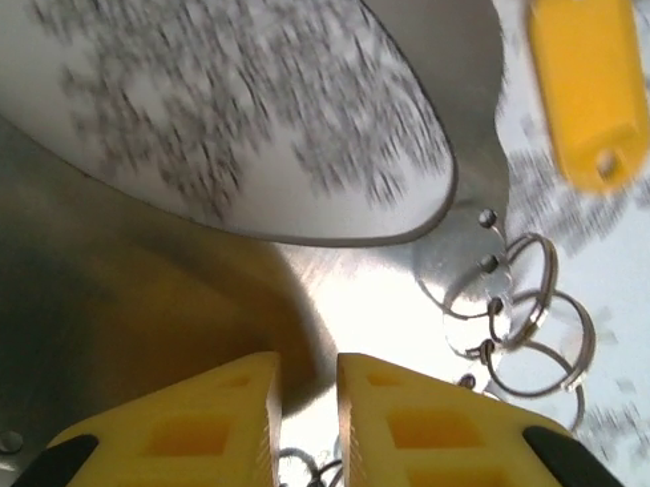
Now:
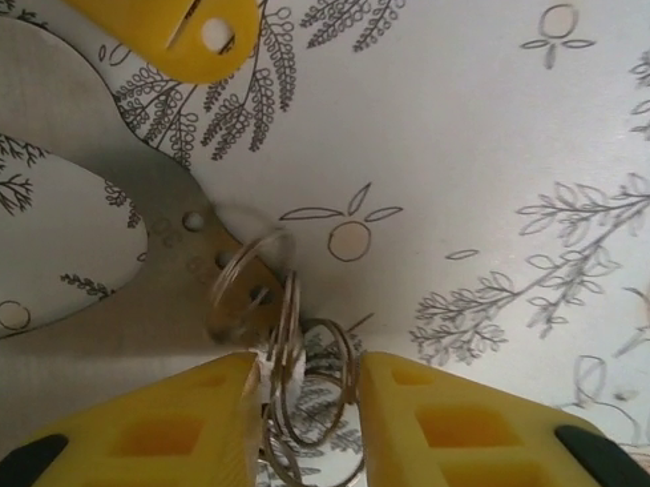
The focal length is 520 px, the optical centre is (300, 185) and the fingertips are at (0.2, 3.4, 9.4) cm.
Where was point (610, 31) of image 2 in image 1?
out of view
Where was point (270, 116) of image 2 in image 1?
[590, 236]
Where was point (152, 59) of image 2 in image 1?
[559, 149]
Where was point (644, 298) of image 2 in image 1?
out of view
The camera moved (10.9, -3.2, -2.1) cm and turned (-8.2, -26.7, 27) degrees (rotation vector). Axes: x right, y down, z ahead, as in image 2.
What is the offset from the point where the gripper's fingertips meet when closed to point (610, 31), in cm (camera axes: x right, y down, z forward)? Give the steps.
Match in image 1: out of view, so can't triangulate
Depth by eye: about 8.5 cm
Right of the camera = (x - centre x) * depth / focal length = (610 - 300) * 8.5 / 520 = 5.1 cm
Down from the camera = (y - centre y) * depth / focal length = (31 - 185) * 8.5 / 520 = -2.5 cm
Offset = (right, down, depth) - fingertips = (5.1, -2.5, 8.5) - (0.2, 3.4, 9.4) = (4.9, -5.9, -0.9) cm
Between the fingers? no
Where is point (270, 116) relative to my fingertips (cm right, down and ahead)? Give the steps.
Match in image 1: (590, 236)
Lens distortion: small
With the camera's turn undone = (590, 236) rotated by (8.2, 26.7, -27) degrees = (1030, -126)
Disparity in x = 1030 - 270 = 760 px
Pixels from centre = 1030 - 300 = 730 px
Depth = (focal length * move right - pixels from centre * move ahead) / disparity = (520 * 10.9 - 730 * (-2.1)) / 760 = (5668 - (-1533)) / 760 = 7201 / 760 = 9.5 cm
Right of the camera = (x - centre x) * depth / focal length = (270 - 300) * 9.5 / 520 = -0.5 cm
Down from the camera = (y - centre y) * depth / focal length = (116 - 185) * 9.5 / 520 = -1.3 cm
Offset = (right, down, depth) - fingertips = (-0.5, -1.3, 9.5) - (0.2, 3.4, 9.4) = (-0.7, -4.7, 0.1) cm
Between the fingers? no
